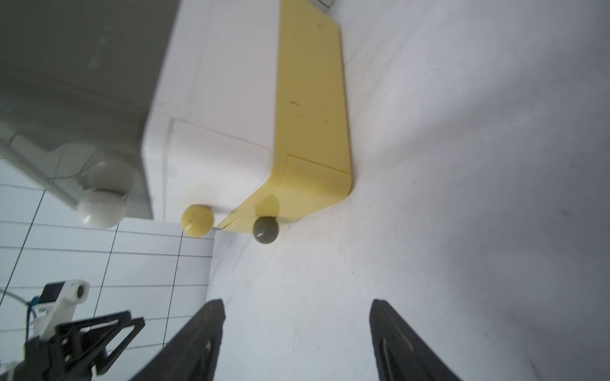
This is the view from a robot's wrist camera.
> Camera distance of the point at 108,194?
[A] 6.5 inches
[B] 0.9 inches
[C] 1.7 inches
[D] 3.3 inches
A
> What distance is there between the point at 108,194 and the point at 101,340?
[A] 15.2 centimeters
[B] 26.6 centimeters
B
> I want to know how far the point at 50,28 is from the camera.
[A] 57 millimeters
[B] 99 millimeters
B
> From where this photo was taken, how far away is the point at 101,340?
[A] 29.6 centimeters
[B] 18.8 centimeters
A
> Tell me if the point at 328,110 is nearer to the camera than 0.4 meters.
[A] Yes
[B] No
A
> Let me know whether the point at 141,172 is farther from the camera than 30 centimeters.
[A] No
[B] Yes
A
